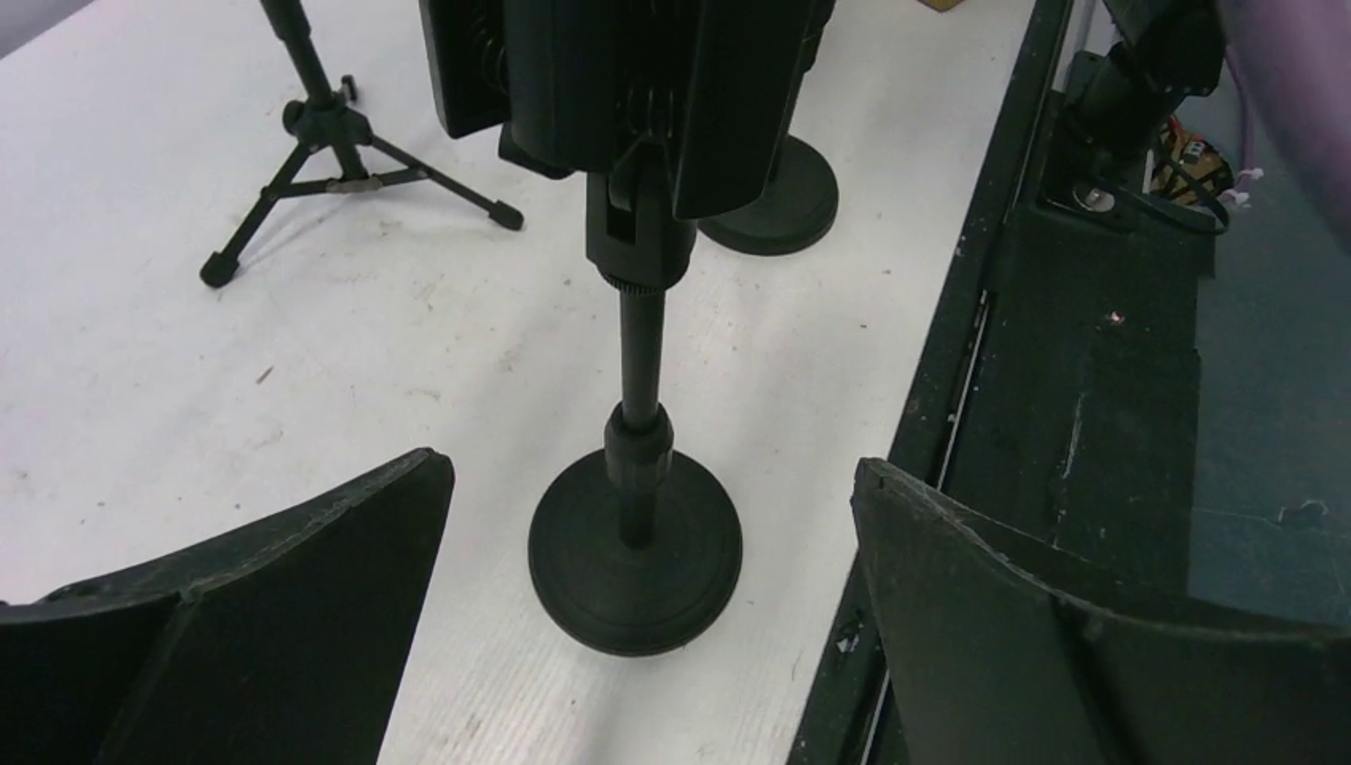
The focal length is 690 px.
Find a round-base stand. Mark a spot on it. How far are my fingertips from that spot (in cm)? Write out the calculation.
Where the fingertips would meet: at (648, 469), depth ≈ 14.9 cm
Round-base stand: at (631, 598), depth ≈ 34.1 cm
Forward = object depth − fingertip depth = 34.1 − 14.9 = 19.2 cm
Right of the fingertips ≈ -1.5 cm
Down from the fingertips ≈ 8.6 cm
Straight-line distance = √(forward² + right² + down²) = √(19.2² + (-1.5)² + 8.6²) = 21.1 cm
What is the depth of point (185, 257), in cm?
43.7
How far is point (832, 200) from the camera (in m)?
0.477
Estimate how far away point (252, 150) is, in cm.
48.5
